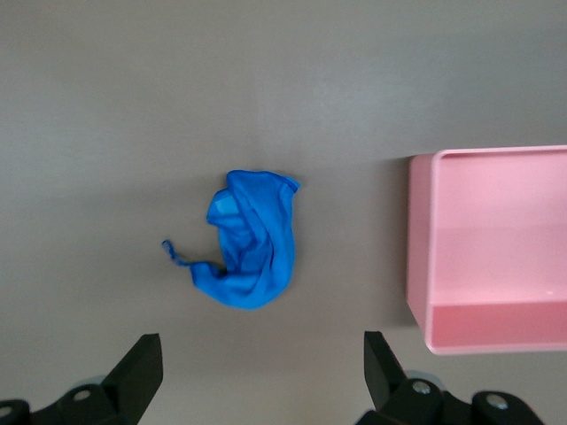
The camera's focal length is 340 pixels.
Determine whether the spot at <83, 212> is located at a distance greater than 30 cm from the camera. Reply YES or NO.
YES
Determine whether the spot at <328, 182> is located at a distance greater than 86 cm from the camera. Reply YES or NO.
NO
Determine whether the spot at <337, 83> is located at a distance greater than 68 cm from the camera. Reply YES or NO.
NO
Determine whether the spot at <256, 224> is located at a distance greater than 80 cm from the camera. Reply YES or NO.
NO
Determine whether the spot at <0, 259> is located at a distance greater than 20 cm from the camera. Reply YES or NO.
YES
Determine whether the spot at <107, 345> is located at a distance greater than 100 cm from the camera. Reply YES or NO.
NO
